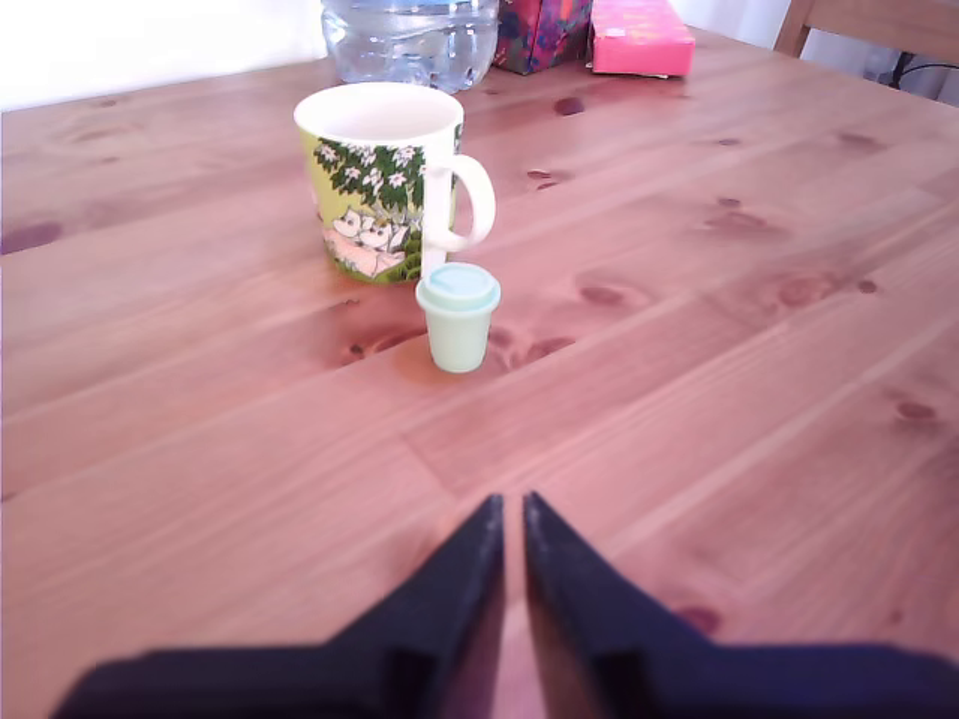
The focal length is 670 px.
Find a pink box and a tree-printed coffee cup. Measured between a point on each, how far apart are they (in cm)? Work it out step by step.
Pink box: pixel (643, 36), depth ~ 62.3 cm
Tree-printed coffee cup: pixel (376, 180), depth ~ 32.1 cm
Offset across the image ~ 29.1 cm
Depth offset = 62.3 - 32.1 = 30.2 cm
Distance = sqrt(offset across the image**2 + depth offset**2) = sqrt(29.1**2 + 30.2**2) = 41.9 cm
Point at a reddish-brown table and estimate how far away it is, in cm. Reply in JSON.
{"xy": [749, 345], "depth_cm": 33.3}
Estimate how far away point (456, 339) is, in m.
0.294
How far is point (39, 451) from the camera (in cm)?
26.6
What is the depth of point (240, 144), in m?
0.495
